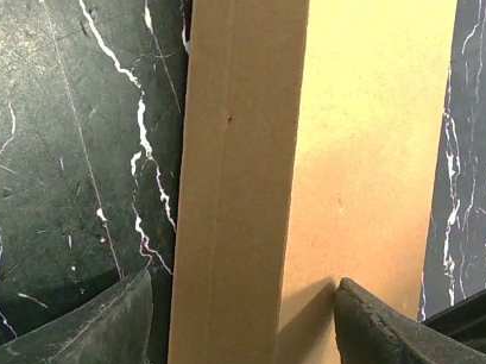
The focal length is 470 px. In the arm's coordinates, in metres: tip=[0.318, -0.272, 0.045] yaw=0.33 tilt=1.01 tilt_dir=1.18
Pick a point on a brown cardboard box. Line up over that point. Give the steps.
Brown cardboard box: at (321, 39)
Where the gripper would land: (240, 289)
Error right in the image ~ 0.007 m
Error up in the image ~ 0.074 m
Image right, in the arm's axes = (cos(yaw), sin(yaw)) = (cos(0.33), sin(0.33)) = (0.946, 0.324)
Image up, in the arm's axes = (-sin(yaw), cos(yaw)) = (-0.324, 0.946)
Move = error right * image right + error up * image up = 0.007 * (0.946, 0.324) + 0.074 * (-0.324, 0.946) = (-0.017, 0.072) m
Target = tip + move = (0.318, -0.272) + (-0.017, 0.072) = (0.301, -0.200) m
Length of the move = sqrt((-0.017)**2 + 0.072**2) = 0.074 m
Lined up to begin with (within 0.02 m)? 0.074 >= 0.02, so no
